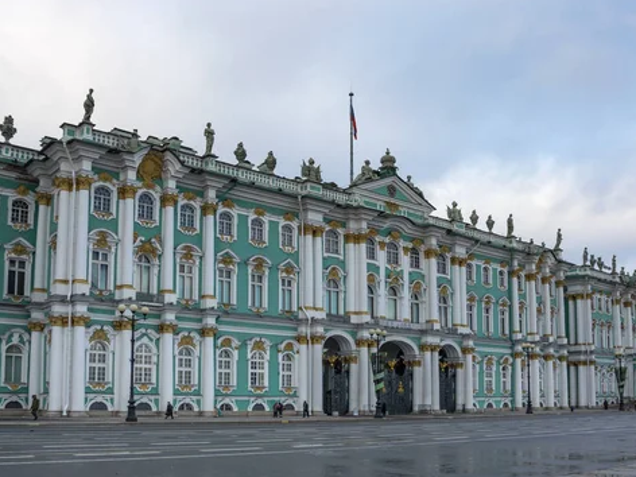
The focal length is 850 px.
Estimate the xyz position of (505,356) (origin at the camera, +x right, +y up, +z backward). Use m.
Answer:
(17.16, -10.76, -77.24)

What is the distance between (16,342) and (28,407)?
3721 millimetres

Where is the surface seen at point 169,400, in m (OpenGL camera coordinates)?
(-8.76, -9.56, -49.99)

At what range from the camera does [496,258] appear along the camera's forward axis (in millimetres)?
78278

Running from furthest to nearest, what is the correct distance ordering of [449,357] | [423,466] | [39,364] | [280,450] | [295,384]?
[449,357]
[295,384]
[39,364]
[280,450]
[423,466]

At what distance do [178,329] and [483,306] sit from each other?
3345cm

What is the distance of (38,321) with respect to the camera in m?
48.6

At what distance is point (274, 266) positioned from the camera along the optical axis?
5806 centimetres

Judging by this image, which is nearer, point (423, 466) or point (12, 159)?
point (423, 466)

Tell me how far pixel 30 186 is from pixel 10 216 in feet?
7.20

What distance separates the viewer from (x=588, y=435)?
34.1m

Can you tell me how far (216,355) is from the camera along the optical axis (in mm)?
53791

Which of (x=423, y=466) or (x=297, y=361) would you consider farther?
(x=297, y=361)

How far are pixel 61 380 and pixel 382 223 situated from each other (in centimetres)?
2819

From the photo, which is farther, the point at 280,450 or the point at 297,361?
the point at 297,361

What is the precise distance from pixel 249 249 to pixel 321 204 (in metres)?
6.71

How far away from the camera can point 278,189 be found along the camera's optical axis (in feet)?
191

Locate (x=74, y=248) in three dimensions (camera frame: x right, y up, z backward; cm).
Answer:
(-1355, -56, -4741)

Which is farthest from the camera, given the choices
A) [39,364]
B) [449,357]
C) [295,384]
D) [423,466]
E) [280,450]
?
[449,357]

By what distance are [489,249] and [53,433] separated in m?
53.1

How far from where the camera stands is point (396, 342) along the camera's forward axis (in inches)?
2600

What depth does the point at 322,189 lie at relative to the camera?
61.8 metres

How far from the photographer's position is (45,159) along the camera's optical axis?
48698mm
